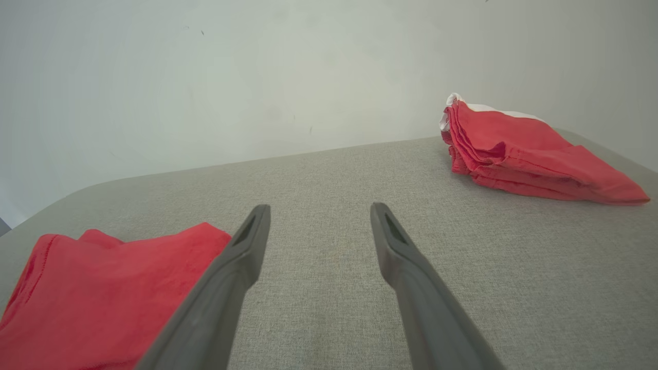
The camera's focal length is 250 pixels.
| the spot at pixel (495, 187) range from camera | 26.1 cm |
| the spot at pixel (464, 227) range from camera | 23.1 cm |
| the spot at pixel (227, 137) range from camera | 64.6 cm |
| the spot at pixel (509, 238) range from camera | 21.4 cm |
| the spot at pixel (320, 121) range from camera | 60.1 cm |
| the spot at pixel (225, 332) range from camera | 6.6 cm |
